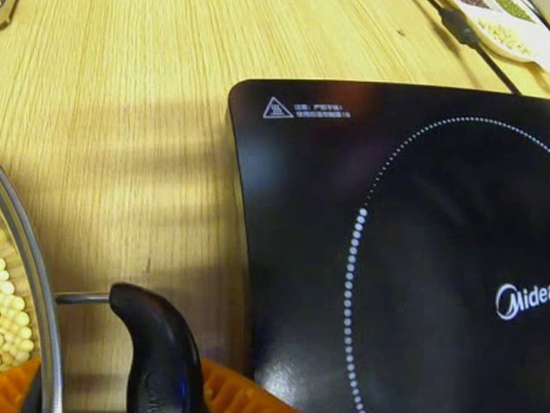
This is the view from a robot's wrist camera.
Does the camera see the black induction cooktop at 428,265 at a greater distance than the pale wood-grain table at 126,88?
No
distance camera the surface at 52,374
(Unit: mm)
91 millimeters
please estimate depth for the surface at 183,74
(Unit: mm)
254 millimeters
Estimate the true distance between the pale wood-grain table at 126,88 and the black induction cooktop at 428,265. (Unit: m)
0.208 meters
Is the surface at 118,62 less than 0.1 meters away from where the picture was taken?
No
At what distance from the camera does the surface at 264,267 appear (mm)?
168 millimeters
